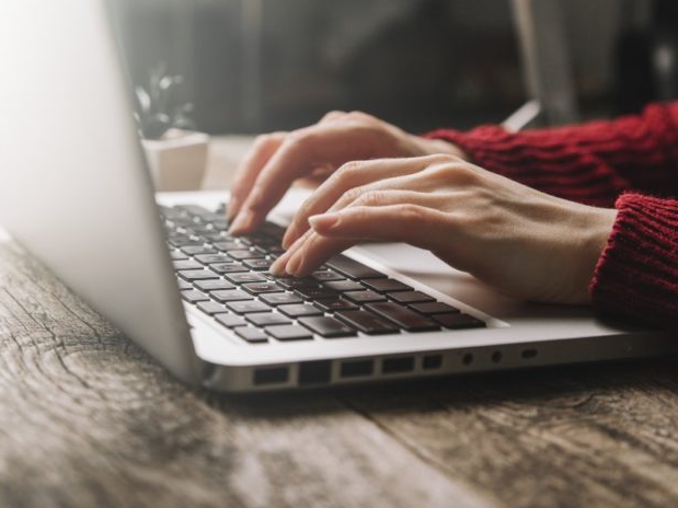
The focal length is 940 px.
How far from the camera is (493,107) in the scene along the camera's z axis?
15.5ft

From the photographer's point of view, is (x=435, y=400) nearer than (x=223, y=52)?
Yes

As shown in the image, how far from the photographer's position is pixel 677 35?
3327 mm

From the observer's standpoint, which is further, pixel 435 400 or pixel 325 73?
pixel 325 73

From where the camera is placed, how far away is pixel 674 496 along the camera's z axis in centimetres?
43

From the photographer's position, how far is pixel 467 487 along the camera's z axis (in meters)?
0.42

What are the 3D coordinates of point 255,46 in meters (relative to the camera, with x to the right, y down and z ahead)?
(-0.35, -0.88, 3.99)

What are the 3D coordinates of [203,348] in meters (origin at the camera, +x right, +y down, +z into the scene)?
(-0.07, 0.05, 0.50)

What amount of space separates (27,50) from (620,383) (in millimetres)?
401

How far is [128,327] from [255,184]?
0.31m

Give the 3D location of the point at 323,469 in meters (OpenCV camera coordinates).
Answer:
(-0.01, 0.10, 0.43)

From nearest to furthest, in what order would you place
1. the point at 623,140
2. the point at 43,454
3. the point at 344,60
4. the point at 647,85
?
the point at 43,454 → the point at 623,140 → the point at 647,85 → the point at 344,60

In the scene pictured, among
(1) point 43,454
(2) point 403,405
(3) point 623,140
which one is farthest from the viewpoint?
(3) point 623,140

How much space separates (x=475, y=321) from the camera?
22.6 inches

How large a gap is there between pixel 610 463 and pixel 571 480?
31 millimetres

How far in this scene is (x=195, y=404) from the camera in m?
0.50

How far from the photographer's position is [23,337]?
0.60m

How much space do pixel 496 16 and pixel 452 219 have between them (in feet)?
13.8

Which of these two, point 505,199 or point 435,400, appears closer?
point 435,400

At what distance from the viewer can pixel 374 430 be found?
0.48 m

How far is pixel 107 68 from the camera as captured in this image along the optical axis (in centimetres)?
44

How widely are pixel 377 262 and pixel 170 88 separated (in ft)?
1.60

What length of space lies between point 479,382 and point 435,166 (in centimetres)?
19
